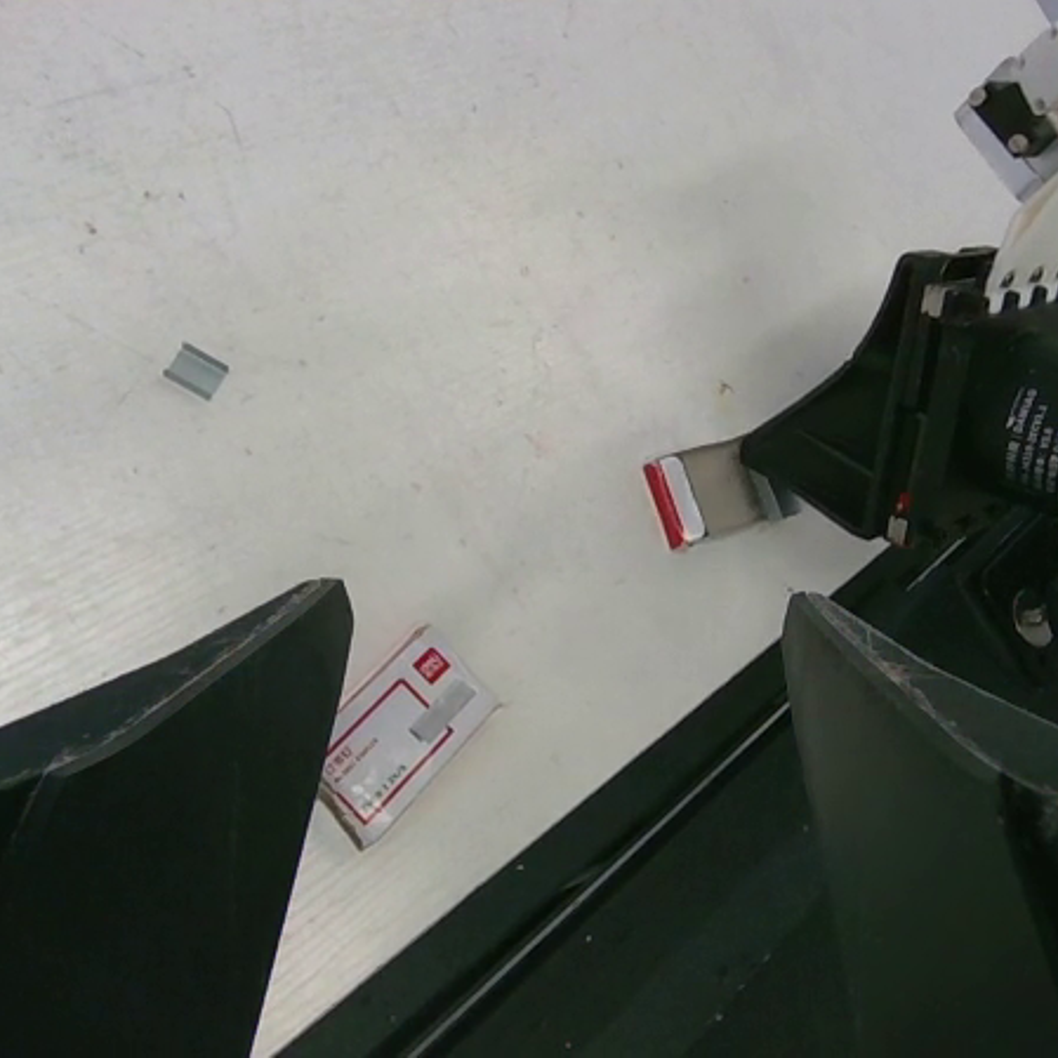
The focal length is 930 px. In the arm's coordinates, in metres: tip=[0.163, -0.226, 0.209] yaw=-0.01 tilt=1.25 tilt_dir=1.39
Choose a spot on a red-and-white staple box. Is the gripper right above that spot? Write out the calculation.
Red-and-white staple box: at (406, 731)
Going straight down, the gripper lands at: (323, 711)
Error right in the picture ≈ 0.026 m
Error up in the picture ≈ -0.006 m
Picture right, in the arm's axes = (cos(yaw), sin(yaw)) = (cos(-0.01), sin(-0.01)) = (1.000, -0.010)
Picture up, in the arm's axes = (-sin(yaw), cos(yaw)) = (0.010, 1.000)
Move = error right × picture right + error up × picture up = 0.026 × (1.000, -0.010) + (-0.006) × (0.010, 1.000) = (0.026, -0.006) m
New position = tip + move = (0.163, -0.226) + (0.026, -0.006) = (0.189, -0.232) m
Distance to move = √(0.026² + (-0.006)²) = 0.027 m
Lined up (within 0.02 m)? 0.027 ≥ 0.02, so no
